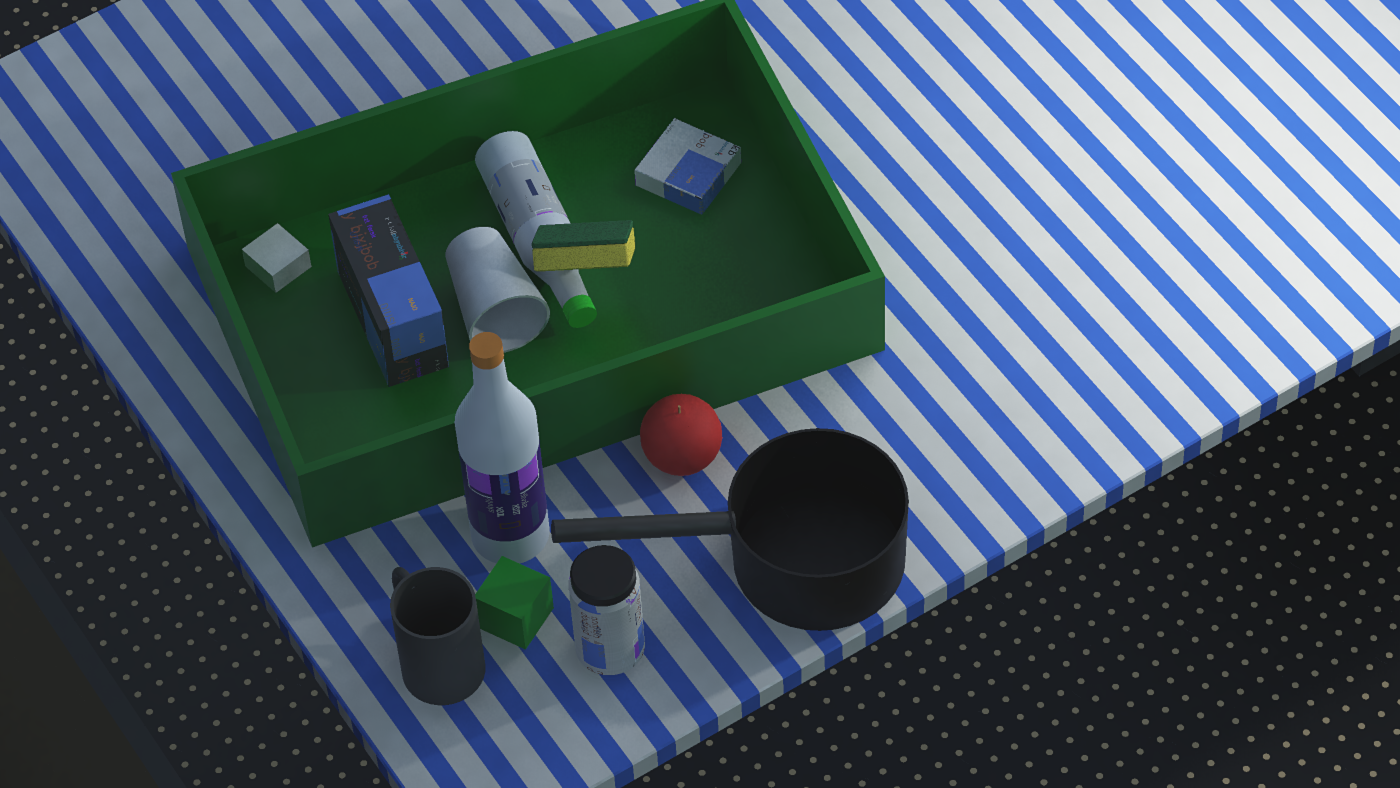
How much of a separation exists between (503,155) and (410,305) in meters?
0.232

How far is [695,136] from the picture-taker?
4.177 meters

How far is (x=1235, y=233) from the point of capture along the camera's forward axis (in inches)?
162.01

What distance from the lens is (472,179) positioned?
13.740 feet

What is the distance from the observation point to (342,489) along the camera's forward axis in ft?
12.715

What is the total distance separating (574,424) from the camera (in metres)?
3.939

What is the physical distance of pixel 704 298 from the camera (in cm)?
408.7

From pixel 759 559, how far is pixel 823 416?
10.12 inches

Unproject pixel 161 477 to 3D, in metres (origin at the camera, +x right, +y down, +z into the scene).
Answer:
(-0.663, 0.103, 5.026)

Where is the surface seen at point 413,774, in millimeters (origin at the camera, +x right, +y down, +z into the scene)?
(-265, 352, 3775)

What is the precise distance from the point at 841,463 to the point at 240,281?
661 millimetres

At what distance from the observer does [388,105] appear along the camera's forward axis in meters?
4.097

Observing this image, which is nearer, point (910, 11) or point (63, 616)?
point (63, 616)

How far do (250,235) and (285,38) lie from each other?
26.8 cm

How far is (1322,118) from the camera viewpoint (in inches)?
165.33

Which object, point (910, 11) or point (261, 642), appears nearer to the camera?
point (910, 11)
